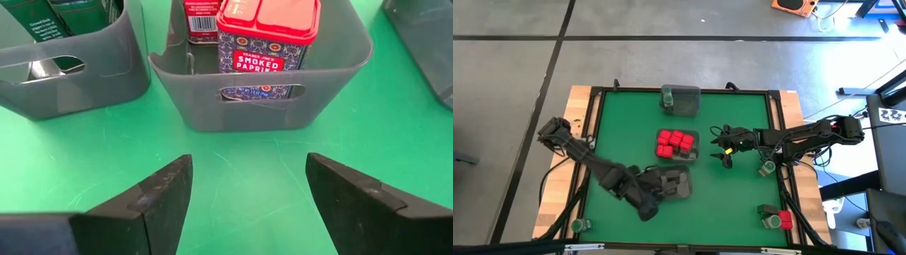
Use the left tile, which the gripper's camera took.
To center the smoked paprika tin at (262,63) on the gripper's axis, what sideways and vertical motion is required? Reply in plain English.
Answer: 0.7 in to the right and 1.5 in up in the gripper's frame.
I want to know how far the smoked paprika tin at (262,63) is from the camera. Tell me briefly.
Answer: Somewhere near 7.0 in.
